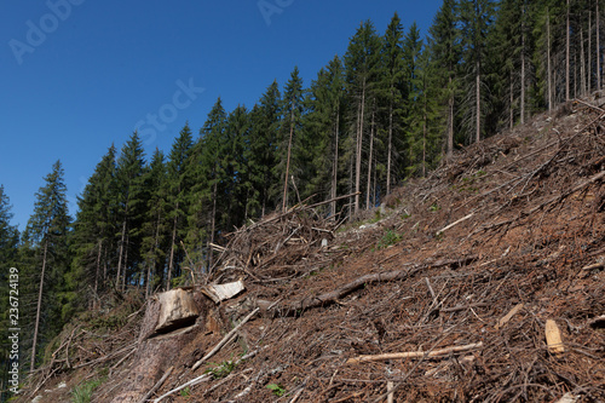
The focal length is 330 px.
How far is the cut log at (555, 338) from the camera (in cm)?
233.4
